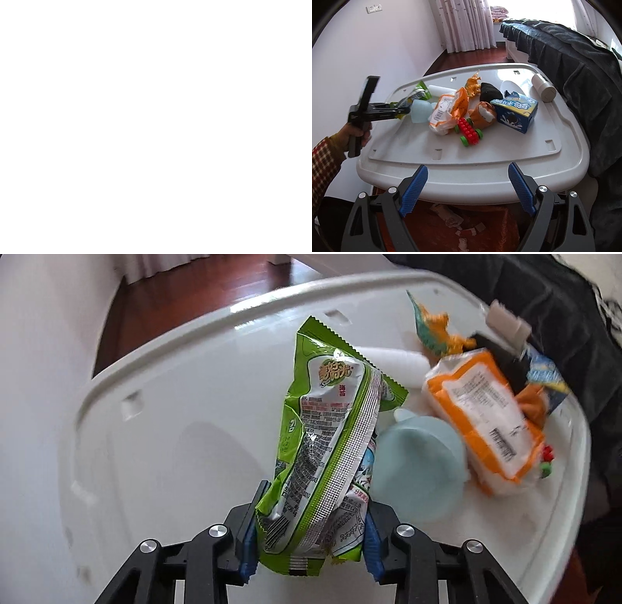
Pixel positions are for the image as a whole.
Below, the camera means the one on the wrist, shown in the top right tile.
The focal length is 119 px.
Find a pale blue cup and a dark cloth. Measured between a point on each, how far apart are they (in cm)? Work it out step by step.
Pale blue cup: at (421, 112), depth ~ 27.1 cm
Dark cloth: at (490, 91), depth ~ 24.3 cm
Gap in the image plane ~ 16.9 cm
Depth gap = 27.1 - 24.3 = 2.8 cm
Straight-line distance = sqrt(gap in the image plane**2 + depth gap**2) = sqrt(16.9**2 + 2.8**2) = 17.1 cm
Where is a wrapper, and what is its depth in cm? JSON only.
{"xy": [421, 93], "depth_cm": 29.5}
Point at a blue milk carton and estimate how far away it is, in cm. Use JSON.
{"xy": [515, 114], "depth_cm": 20.0}
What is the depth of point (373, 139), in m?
0.301
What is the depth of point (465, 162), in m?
0.209
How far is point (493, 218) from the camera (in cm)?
19.3
